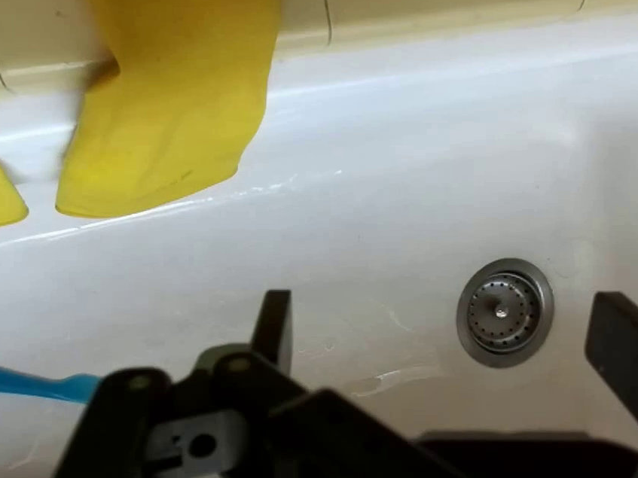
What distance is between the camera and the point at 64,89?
0.868ft

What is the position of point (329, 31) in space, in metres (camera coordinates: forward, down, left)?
(0.282, -0.105, -0.005)

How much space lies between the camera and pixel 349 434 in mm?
86

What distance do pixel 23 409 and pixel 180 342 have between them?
0.127 metres

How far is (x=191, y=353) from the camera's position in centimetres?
46.6

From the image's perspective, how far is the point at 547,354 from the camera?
1.864ft

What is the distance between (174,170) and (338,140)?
0.544 ft

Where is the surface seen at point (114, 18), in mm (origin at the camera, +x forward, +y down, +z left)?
(239, -94, 87)

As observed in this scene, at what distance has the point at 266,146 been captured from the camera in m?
0.443

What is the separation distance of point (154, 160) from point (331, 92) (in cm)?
10.8

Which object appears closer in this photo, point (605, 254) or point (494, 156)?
point (494, 156)

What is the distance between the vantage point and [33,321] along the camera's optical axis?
43.0 centimetres

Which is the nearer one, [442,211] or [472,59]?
[472,59]

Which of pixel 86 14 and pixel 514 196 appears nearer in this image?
pixel 86 14

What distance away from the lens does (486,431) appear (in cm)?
55.4

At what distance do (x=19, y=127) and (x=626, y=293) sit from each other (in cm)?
54.0

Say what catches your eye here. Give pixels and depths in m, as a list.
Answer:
- round steel drain strainer (502, 312): 0.553 m

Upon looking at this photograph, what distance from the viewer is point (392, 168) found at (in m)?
0.492
